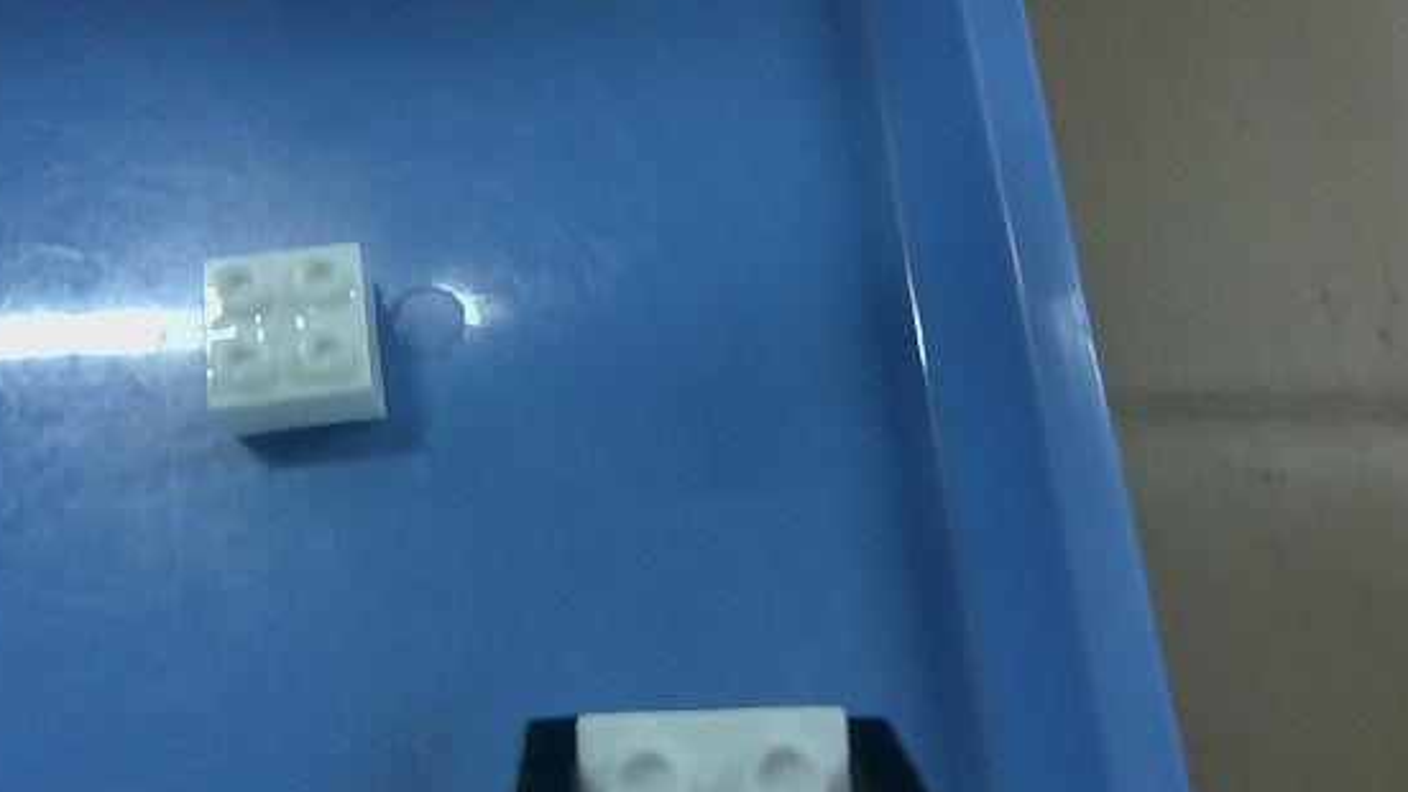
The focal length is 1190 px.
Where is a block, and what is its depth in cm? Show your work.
Pixel: (290, 312)
Edges: (279, 253), (300, 428)
Span in pixels = sqrt((300 - 279)^2 + (428 - 253)^2) = 176 px
Actual span ≈ 3.6 cm
Depth = focal length * actual span / span in pixels = 1190 * 3.6 / 176 = 24.3 cm
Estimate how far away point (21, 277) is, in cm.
26.2
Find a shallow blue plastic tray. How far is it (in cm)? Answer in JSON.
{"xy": [642, 47], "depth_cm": 28.6}
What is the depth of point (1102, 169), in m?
0.283
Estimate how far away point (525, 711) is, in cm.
23.4
